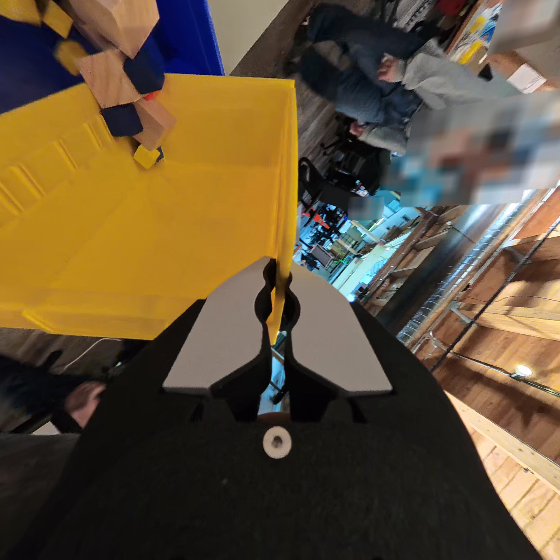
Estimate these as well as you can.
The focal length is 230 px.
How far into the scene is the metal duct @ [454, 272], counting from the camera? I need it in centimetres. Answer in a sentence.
From where the picture was taken, the metal duct @ [454, 272] is about 346.1 cm away.

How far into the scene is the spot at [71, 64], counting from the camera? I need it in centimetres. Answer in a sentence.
From where the picture was taken, the spot at [71, 64] is about 24.3 cm away.

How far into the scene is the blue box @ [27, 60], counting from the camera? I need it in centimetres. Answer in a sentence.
From where the picture was taken, the blue box @ [27, 60] is about 24.7 cm away.

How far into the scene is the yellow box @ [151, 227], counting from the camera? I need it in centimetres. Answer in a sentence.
From where the picture was taken, the yellow box @ [151, 227] is about 24.8 cm away.

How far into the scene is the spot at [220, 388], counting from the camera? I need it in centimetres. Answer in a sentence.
From where the picture was taken, the spot at [220, 388] is about 6.4 cm away.

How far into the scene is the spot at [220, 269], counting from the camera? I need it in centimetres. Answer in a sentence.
From where the picture was taken, the spot at [220, 269] is about 21.6 cm away.

